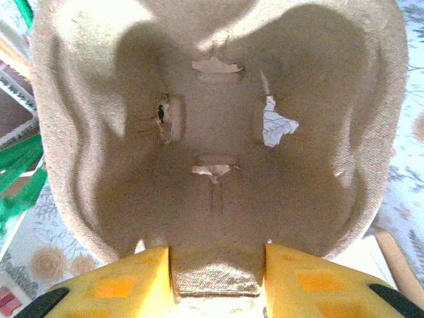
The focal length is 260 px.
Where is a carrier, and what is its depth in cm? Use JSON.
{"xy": [218, 145], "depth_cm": 12.0}
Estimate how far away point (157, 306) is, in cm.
7.3
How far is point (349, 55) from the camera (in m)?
0.080
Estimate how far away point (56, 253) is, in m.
0.291
